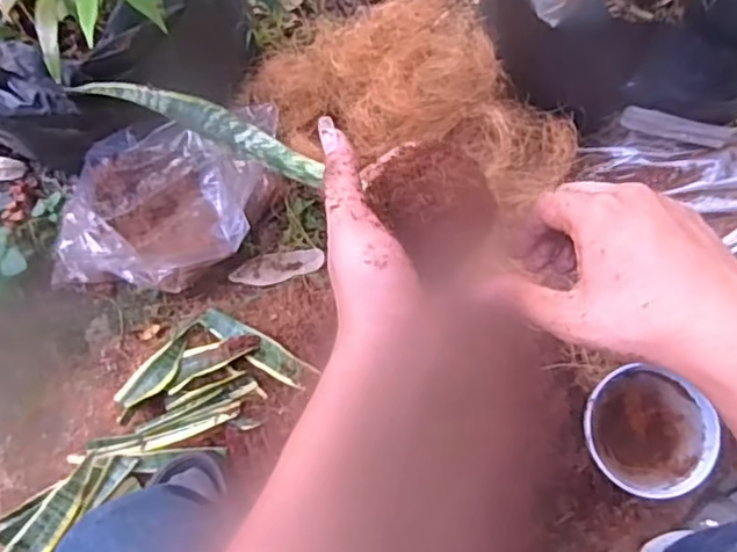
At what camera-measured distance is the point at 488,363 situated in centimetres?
78.1

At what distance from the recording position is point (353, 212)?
1.114 ft

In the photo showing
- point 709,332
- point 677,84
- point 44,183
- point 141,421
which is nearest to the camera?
point 709,332

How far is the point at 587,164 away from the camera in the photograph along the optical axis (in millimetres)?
749

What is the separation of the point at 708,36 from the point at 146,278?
0.648 meters

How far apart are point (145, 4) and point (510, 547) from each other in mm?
676

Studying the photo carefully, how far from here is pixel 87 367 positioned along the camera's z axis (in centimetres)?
84.3

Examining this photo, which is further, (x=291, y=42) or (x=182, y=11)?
(x=291, y=42)

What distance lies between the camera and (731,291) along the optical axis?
0.315 metres

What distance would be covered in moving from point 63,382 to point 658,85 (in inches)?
29.61

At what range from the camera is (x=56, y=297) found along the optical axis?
0.862 meters

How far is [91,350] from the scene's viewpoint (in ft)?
2.784

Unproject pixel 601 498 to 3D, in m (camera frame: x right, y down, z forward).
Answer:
(0.272, 0.259, 0.796)

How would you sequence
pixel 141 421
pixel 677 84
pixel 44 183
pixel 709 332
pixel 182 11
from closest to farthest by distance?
pixel 709 332
pixel 677 84
pixel 182 11
pixel 141 421
pixel 44 183

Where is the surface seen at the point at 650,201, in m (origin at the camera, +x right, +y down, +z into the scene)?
(0.140, -0.037, 0.339)

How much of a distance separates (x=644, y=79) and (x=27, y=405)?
79.2 centimetres

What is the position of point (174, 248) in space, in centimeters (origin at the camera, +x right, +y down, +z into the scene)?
(-22.8, -3.2, 80.2)

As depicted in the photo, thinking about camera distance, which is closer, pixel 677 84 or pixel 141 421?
pixel 677 84

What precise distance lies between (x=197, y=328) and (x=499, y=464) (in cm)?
40.0

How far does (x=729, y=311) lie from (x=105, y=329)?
29.01 inches

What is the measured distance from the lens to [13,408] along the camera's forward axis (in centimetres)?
83.9

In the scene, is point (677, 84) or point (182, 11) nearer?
point (677, 84)

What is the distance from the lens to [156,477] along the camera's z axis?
0.802 m
